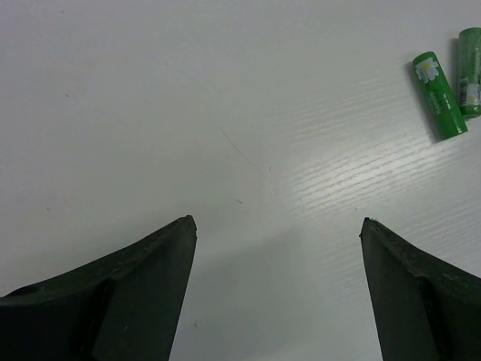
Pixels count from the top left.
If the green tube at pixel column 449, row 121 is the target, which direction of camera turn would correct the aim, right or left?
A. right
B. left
A

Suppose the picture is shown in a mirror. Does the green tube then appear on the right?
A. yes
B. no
B

